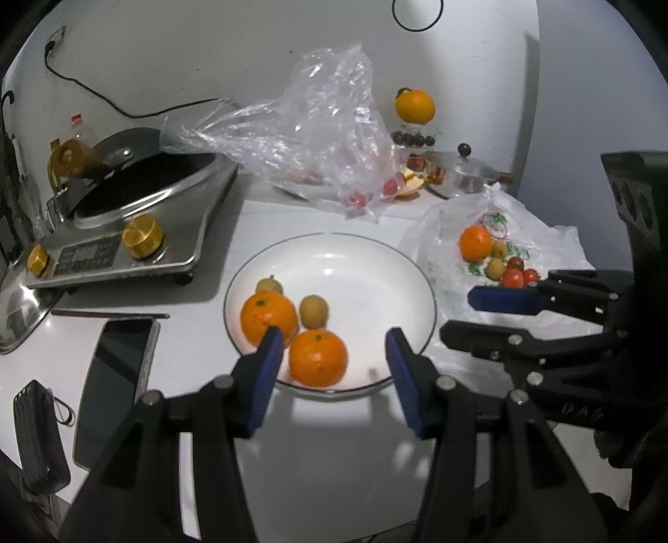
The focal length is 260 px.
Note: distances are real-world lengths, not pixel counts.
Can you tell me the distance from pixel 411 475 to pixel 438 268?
186 millimetres

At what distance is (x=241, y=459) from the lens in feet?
0.419

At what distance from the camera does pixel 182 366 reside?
7.08 inches

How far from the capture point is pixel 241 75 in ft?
1.465

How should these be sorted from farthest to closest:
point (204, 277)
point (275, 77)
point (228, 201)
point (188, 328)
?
point (275, 77), point (228, 201), point (204, 277), point (188, 328)

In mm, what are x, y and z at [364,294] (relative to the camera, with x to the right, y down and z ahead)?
(31, 24, 242)

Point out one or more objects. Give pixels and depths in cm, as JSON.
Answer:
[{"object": "tabletop", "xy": [335, 459], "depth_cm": 13.2}, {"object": "induction cooker", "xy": [138, 246], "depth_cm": 17.2}]

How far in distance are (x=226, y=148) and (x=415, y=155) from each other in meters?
0.405

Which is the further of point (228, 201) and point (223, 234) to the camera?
point (228, 201)

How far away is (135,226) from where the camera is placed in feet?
0.578

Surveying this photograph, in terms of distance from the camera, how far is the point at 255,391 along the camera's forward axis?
7.3cm

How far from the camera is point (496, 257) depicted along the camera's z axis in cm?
26.6

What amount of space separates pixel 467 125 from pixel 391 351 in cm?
83.8

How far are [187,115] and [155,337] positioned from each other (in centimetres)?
37.3

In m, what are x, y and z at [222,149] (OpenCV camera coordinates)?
(-0.168, -0.185, 0.338)

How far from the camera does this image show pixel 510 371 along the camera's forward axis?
8.7 cm

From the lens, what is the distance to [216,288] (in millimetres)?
255
